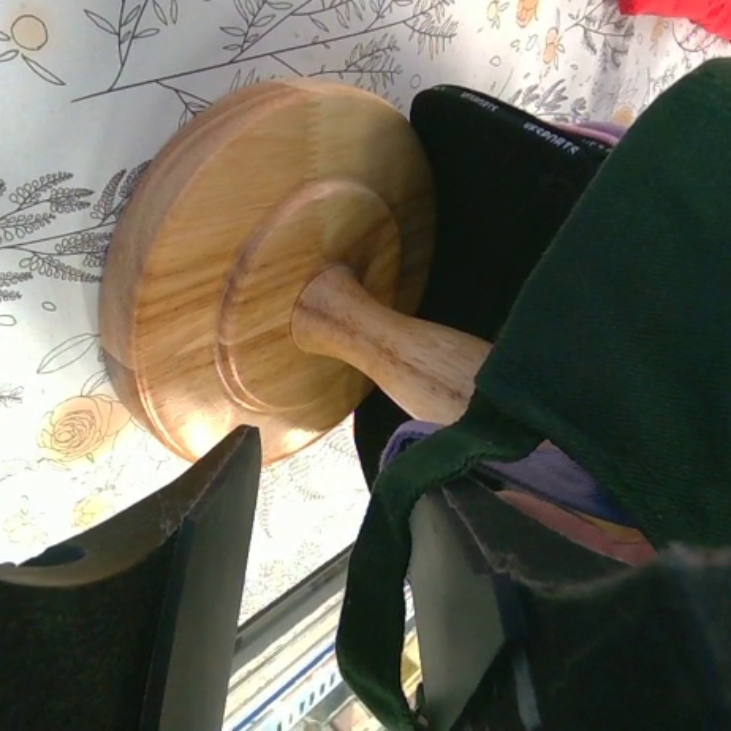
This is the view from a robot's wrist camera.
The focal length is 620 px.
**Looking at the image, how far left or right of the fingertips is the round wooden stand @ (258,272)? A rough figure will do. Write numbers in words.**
Left twenty-three millimetres

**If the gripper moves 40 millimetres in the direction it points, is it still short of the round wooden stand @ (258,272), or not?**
Yes

